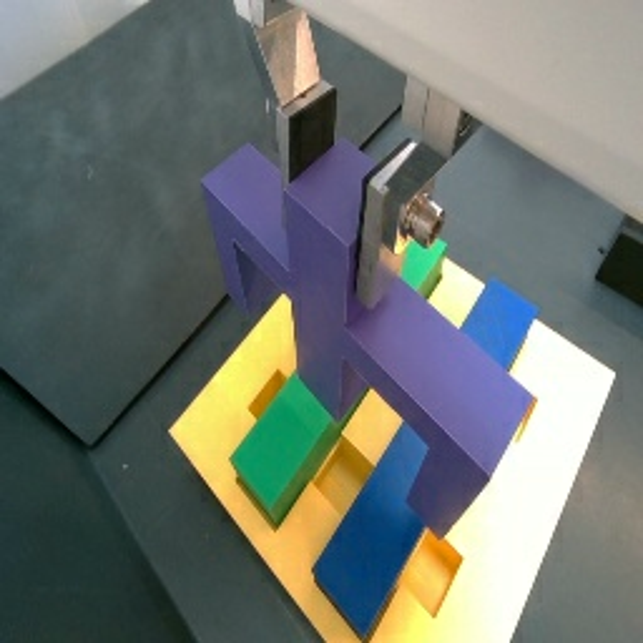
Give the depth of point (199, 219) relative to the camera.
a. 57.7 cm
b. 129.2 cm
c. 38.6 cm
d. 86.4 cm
c. 38.6 cm
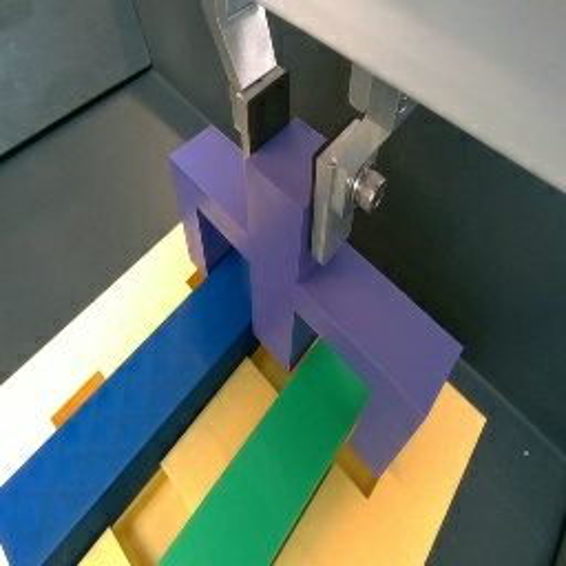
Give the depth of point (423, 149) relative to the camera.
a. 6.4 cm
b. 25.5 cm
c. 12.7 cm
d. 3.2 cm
b. 25.5 cm
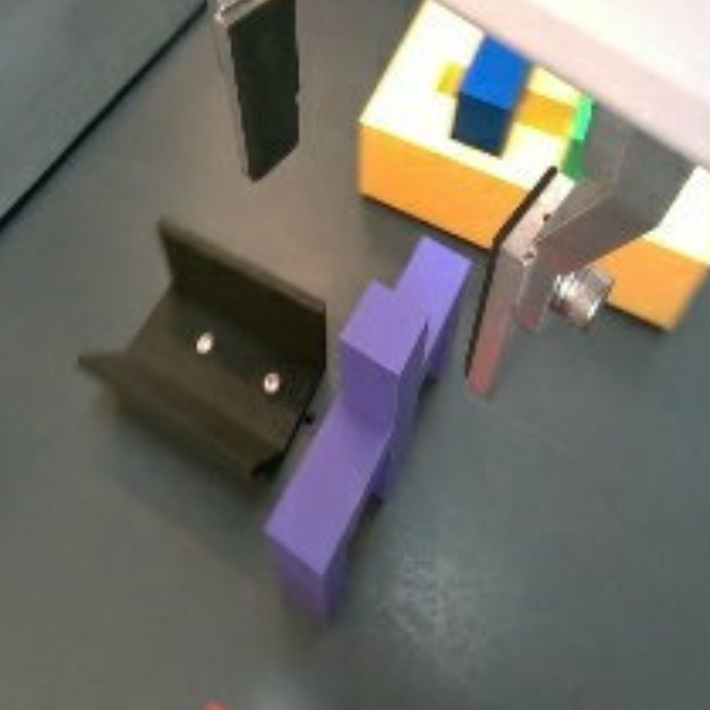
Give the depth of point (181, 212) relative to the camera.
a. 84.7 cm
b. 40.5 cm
b. 40.5 cm
